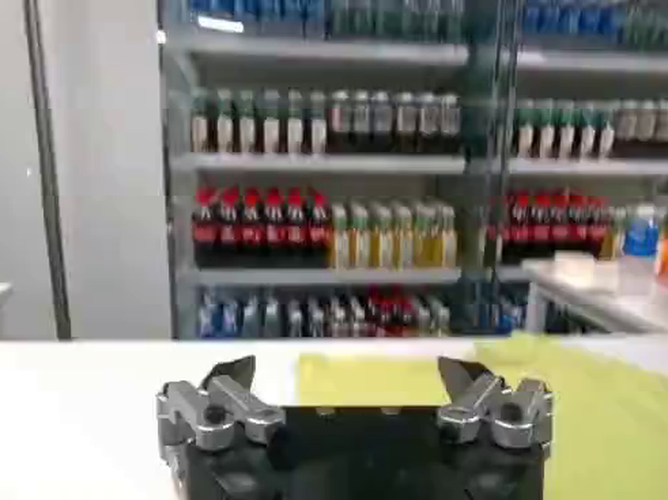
At what distance from the camera does the shirt at pixel (x=621, y=423) appear? Report lengths in metres. A rough figure will do. Number only.
0.5
depth of point (x=625, y=132)
Report lengths in metres. A rough figure will do. Number only.
1.6
Farther one, point (x=291, y=212) or point (x=508, y=374)?
point (x=291, y=212)
Which one's further back, point (x=317, y=167) or point (x=585, y=286)?
point (x=317, y=167)
What's the distance to point (x=251, y=245) from the camera position? Report lengths in metres. A rough figure will do. Number only.
1.4
Measure the straight-line distance from point (x=317, y=167) to the shirt at pixel (x=621, y=423). Report lengths in metres. A rough figure will do. Number only.
1.1
What is the distance between the camera and point (x=298, y=237)? Report lengths in metres. A rough figure will do. Number only.
1.4
